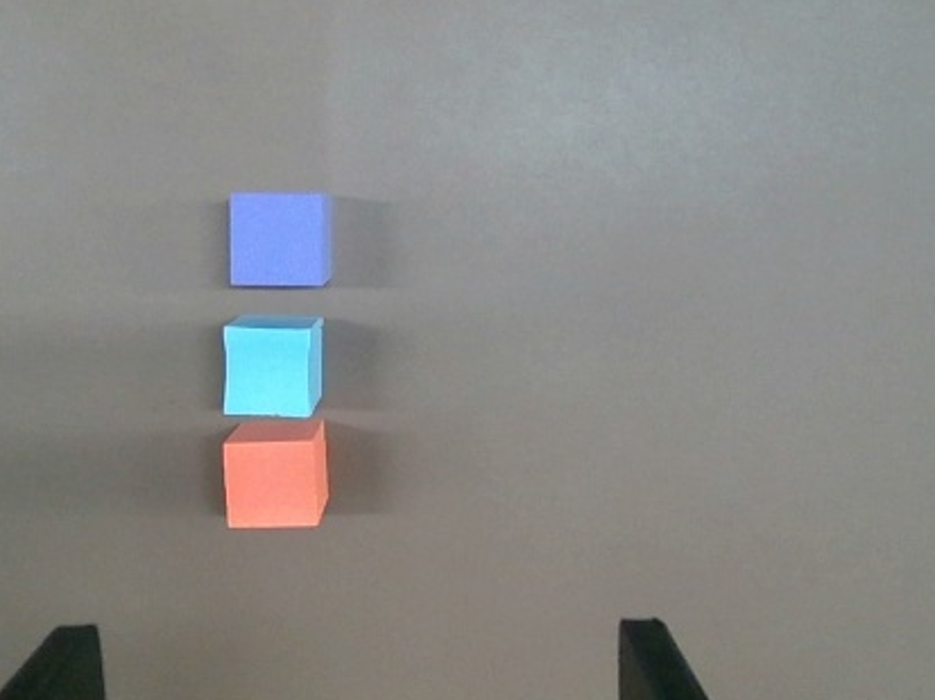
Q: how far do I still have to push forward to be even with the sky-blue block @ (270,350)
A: Looks like 0.418 m.
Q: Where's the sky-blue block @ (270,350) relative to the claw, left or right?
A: The sky-blue block @ (270,350)? left.
